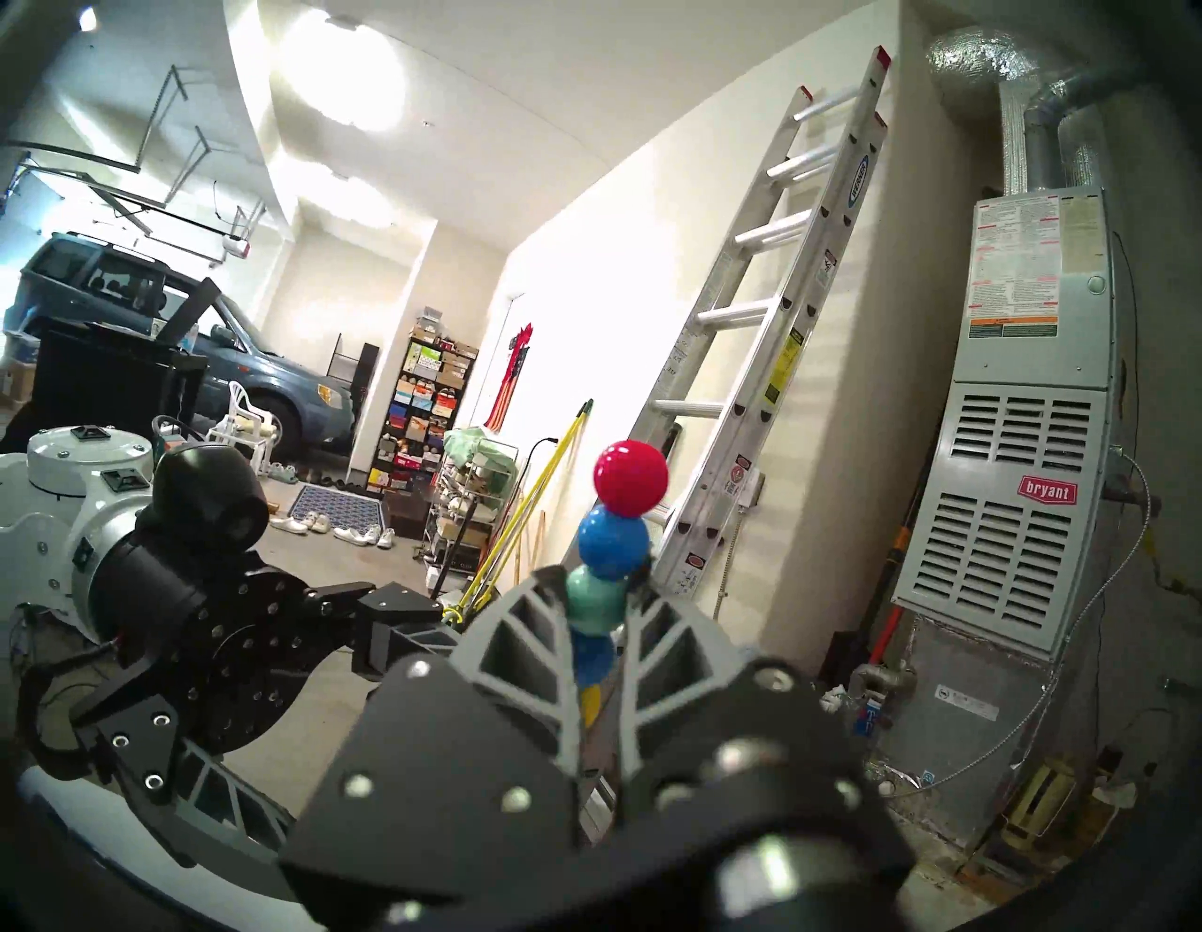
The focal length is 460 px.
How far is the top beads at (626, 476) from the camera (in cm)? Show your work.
Actual size ≈ 1.6 cm
Opposite edges: (596, 462), (664, 495)
Size in the image = √((664 − 596)² + (495 − 462)²) = 76 px
Distance = focal length × actual size / size in the image = 460 × 1.6 / 76 = 9.7 cm
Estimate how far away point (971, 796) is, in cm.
75.2
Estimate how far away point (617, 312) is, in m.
2.401
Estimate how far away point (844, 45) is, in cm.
139.5
